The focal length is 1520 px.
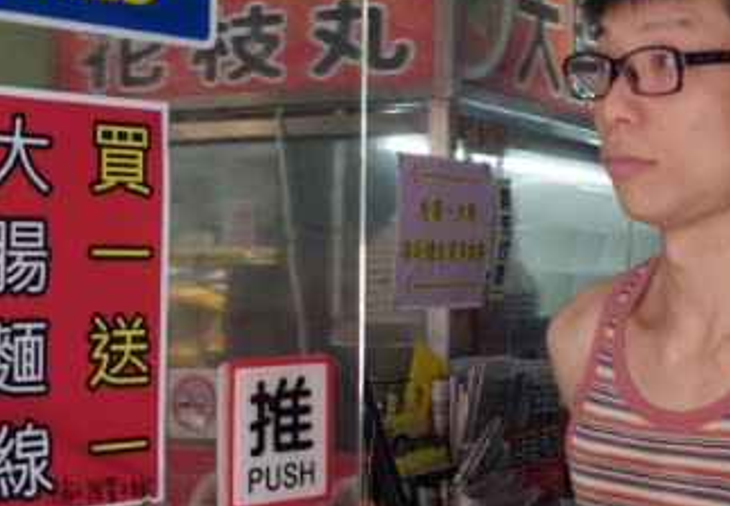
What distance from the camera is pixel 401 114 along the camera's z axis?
316 cm

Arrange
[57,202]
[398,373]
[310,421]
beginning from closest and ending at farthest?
[57,202]
[310,421]
[398,373]

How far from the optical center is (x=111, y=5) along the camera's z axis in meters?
1.48

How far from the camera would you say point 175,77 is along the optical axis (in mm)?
1538

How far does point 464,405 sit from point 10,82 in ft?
6.07

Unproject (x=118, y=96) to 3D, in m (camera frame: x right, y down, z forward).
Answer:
(-0.24, -0.15, 1.49)

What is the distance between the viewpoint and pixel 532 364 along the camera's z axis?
3.35 meters

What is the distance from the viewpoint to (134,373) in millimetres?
1494

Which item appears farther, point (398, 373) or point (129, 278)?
point (398, 373)

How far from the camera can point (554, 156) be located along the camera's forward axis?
362 cm

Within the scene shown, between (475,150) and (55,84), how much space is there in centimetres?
189

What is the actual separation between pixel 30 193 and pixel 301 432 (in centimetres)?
48

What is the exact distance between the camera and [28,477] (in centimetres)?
140

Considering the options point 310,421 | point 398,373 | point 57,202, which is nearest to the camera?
point 57,202

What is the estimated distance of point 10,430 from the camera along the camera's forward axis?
139cm

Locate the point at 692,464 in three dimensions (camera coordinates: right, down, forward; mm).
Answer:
(309, 199, 1425)

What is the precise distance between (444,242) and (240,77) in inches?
59.6

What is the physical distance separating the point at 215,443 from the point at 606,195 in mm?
2433

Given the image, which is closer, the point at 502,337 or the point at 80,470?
the point at 80,470

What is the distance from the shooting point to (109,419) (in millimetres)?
1470

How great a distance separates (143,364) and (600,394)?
1.51ft

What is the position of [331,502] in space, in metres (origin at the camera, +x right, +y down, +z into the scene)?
(-0.04, 0.29, 1.76)

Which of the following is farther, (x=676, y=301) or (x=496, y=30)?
(x=496, y=30)
